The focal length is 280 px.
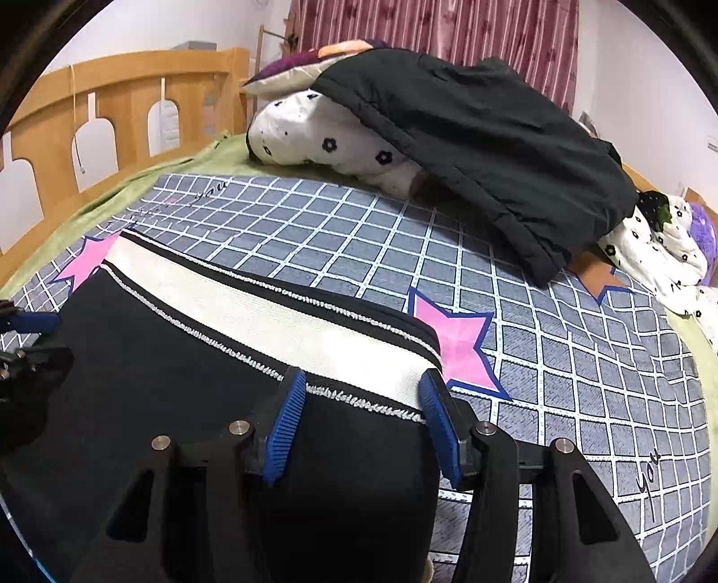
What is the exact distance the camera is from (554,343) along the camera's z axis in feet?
0.71

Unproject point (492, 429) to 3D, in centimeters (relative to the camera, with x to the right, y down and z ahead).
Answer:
(3.9, 3.7, 7.1)

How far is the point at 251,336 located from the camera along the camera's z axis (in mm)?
126

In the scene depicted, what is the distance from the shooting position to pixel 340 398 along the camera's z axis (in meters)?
0.11

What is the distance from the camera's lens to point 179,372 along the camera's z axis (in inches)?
4.62

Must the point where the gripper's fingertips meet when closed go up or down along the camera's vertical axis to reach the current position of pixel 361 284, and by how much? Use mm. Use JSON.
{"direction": "up", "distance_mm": 57}

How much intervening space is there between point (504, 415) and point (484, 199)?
0.760ft

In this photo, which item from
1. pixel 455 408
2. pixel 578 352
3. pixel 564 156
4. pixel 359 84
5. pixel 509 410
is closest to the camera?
pixel 455 408

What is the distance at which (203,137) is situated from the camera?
0.69m

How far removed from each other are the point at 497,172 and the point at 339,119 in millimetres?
269

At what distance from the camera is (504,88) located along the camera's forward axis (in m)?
0.27

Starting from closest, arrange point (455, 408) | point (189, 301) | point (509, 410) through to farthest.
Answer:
point (455, 408)
point (189, 301)
point (509, 410)

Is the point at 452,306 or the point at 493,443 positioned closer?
the point at 493,443

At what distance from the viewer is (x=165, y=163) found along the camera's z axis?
563 millimetres

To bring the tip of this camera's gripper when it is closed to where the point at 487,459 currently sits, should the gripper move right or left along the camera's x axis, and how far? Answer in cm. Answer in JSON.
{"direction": "right", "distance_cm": 3.2}

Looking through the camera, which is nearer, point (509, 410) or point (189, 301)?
point (189, 301)

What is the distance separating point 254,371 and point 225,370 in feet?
0.05

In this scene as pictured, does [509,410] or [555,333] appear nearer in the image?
[509,410]

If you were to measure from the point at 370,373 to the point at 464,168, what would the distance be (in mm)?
281

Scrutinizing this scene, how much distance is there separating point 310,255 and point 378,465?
227mm

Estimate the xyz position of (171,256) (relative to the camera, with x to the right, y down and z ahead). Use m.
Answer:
(-0.135, -0.035, 0.158)

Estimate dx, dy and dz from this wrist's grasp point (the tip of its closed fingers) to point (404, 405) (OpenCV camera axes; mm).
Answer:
(16, 5, -19)

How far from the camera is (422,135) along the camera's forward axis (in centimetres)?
29.9

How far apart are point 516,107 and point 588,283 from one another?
0.27 meters

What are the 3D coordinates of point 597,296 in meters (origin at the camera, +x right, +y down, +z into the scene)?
(0.329, -0.014, 0.288)

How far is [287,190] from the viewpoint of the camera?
38.6 cm

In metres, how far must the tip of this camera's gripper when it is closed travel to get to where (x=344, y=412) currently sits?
0.03
